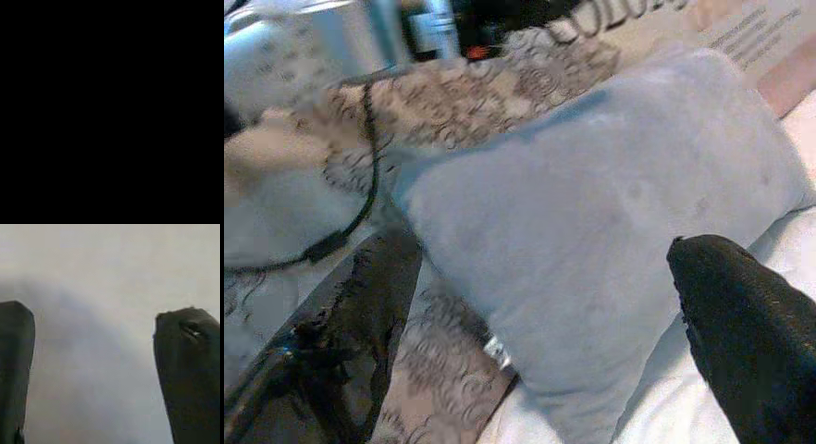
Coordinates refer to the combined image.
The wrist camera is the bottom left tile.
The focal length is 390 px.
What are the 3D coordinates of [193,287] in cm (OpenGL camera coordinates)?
(11.8, 6.6, -56.8)

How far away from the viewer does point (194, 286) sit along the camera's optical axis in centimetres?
57.1

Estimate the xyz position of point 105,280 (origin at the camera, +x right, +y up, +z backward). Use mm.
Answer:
(-7, 83, -603)

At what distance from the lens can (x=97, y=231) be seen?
71.1 cm

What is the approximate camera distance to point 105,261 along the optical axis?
640 mm

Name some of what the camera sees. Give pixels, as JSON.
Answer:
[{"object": "grey pillow", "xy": [79, 378]}]

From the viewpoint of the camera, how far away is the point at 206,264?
1.987 ft

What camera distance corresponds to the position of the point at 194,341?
84mm

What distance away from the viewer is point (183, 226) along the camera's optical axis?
0.692 metres

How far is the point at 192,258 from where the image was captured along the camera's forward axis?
2.033 feet

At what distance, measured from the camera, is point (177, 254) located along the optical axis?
63.5 cm
